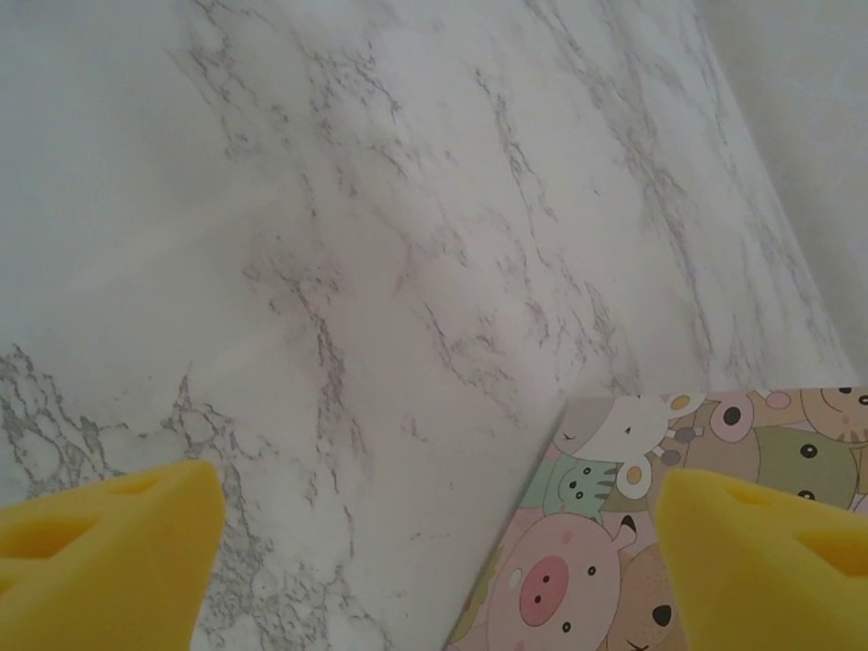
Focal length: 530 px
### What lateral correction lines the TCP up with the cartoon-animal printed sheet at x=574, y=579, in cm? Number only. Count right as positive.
5.5

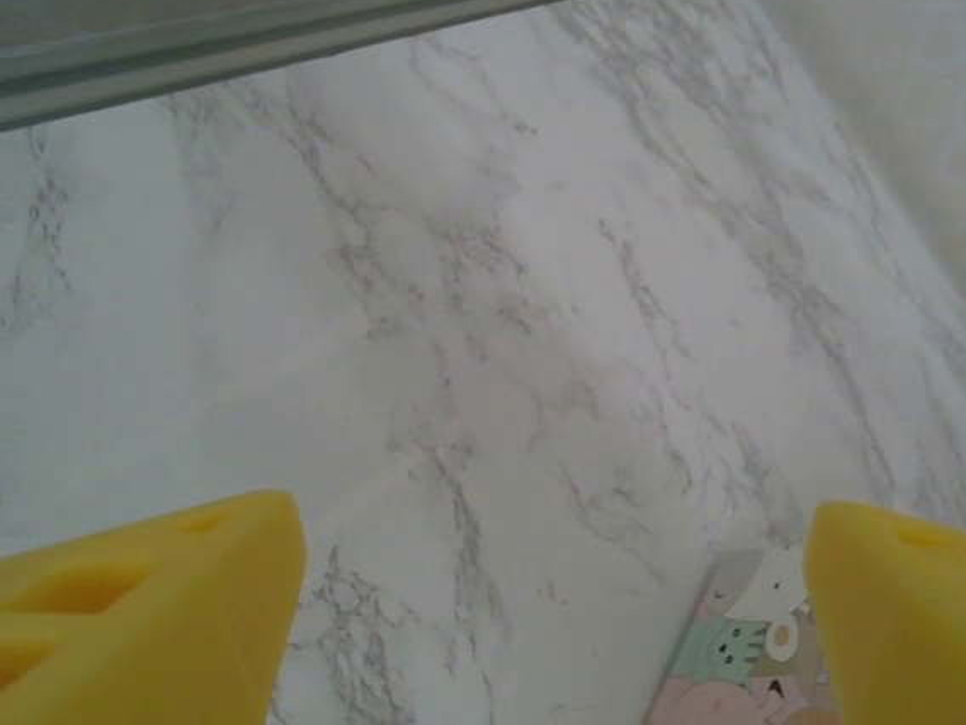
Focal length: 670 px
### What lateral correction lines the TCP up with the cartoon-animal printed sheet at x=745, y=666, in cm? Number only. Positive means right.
8.3

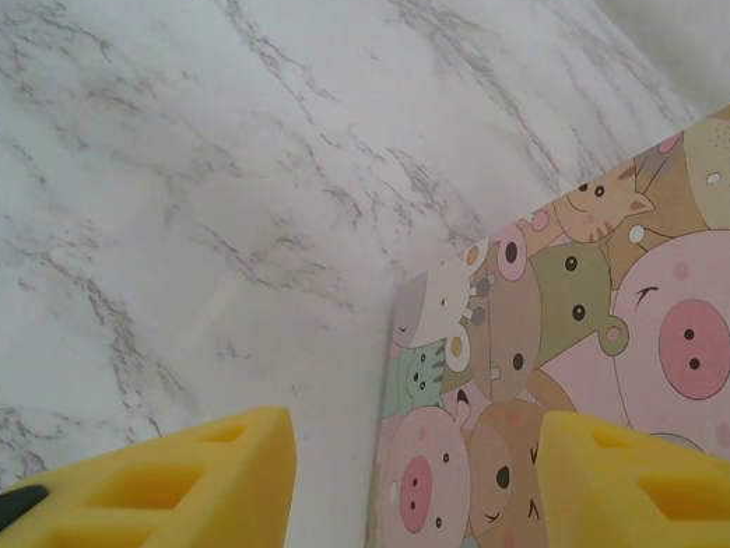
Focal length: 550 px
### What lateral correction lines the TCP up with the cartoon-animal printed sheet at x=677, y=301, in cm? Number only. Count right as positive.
6.9

